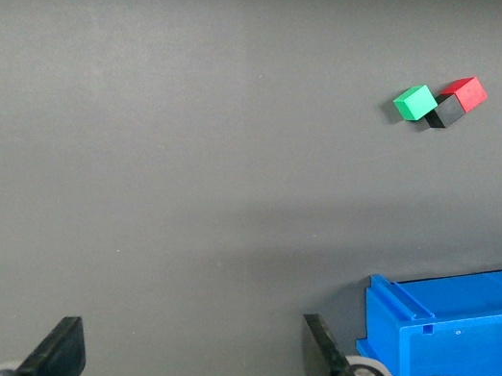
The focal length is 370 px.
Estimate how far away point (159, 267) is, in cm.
59.1
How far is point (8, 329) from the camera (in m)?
0.607
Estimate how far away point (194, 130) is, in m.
0.547
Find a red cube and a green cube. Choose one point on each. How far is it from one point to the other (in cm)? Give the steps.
Red cube: at (469, 91), depth ≈ 51.4 cm
Green cube: at (416, 101), depth ≈ 51.2 cm
Offset across the image ≈ 7.6 cm
Depth offset = 51.4 - 51.2 = 0.2 cm
Distance = sqrt(offset across the image^2 + depth offset^2) = sqrt(7.6^2 + 0.2^2) = 7.6 cm
